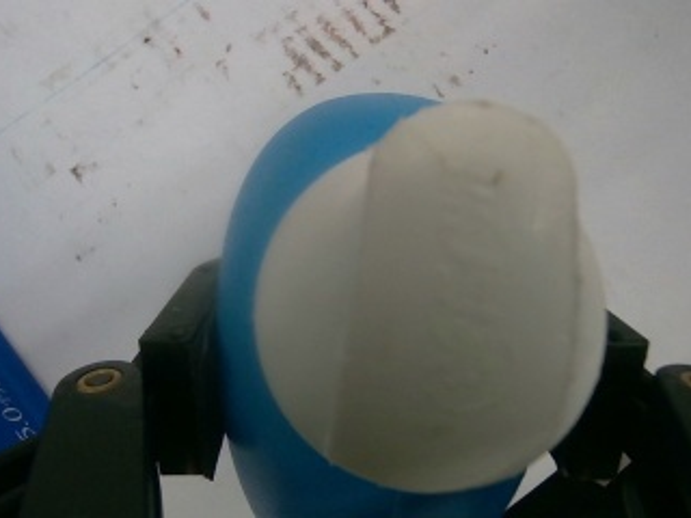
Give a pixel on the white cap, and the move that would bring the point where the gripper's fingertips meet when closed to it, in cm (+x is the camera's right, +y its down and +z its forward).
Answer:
[426,292], offset (0.6, -0.3, -5.5)

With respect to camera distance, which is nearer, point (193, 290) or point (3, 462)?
point (3, 462)

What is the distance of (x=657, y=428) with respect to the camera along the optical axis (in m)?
0.068

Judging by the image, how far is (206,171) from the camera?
231 millimetres

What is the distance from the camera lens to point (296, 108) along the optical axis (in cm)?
23.5

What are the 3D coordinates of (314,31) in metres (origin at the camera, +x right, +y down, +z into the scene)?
(-0.016, -0.116, 0.238)

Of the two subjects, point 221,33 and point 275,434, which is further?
point 221,33

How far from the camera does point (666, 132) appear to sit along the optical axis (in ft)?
0.806

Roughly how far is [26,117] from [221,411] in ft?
0.737

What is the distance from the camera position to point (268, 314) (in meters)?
0.066

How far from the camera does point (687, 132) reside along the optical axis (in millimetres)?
246

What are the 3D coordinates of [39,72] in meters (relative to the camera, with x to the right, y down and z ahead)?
(-0.155, -0.095, 0.229)

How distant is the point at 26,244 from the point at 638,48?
12.81 inches

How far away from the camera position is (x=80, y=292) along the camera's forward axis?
0.224m

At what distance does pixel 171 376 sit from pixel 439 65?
0.722 feet

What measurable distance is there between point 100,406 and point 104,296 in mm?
184

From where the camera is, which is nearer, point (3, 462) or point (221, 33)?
point (3, 462)

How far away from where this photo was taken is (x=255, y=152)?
0.233 meters
